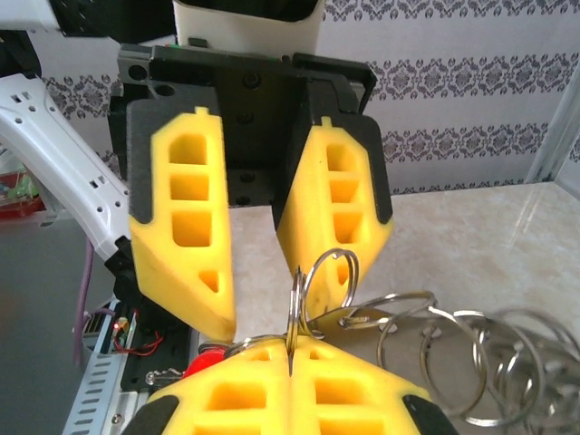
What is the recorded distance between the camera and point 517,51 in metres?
0.635

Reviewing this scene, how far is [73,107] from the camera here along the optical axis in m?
0.604

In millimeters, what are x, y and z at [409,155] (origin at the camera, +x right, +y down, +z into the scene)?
(246, -137, 737)

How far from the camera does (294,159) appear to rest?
135 mm

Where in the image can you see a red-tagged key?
(201, 361)

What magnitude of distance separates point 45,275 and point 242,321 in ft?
1.060

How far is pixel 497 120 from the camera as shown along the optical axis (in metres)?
0.716

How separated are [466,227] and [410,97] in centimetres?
26.1

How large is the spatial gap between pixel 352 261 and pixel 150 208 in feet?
0.187

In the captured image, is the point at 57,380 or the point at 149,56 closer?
the point at 149,56

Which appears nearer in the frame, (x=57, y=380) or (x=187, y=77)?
(x=187, y=77)

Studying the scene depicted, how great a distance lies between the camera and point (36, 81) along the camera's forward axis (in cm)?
35.1

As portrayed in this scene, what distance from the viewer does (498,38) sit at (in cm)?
61.8

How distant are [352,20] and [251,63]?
1.769 ft

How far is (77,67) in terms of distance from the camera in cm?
57.0

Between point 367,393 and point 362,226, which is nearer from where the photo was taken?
point 367,393

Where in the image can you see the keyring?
(297,304)

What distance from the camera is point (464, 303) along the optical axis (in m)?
0.488

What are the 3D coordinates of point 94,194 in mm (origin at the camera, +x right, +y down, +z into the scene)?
(-197, -27, 357)
